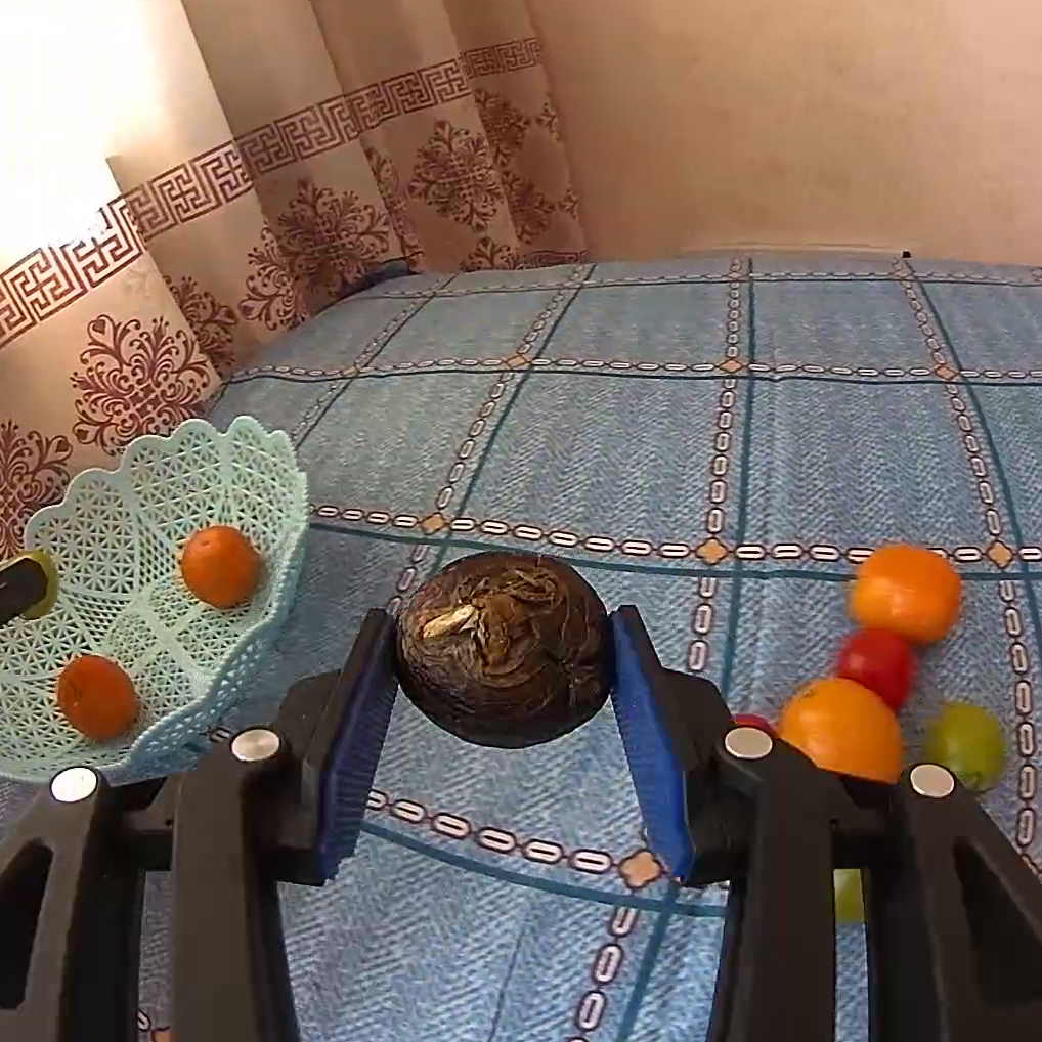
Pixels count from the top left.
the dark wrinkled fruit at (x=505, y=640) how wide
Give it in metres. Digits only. 0.037
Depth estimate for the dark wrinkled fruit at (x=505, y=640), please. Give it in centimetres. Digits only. 10.3
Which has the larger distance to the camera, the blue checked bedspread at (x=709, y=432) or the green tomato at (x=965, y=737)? blue checked bedspread
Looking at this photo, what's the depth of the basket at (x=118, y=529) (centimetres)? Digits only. 31.9
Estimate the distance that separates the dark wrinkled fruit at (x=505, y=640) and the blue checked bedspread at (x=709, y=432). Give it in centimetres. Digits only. 22.0
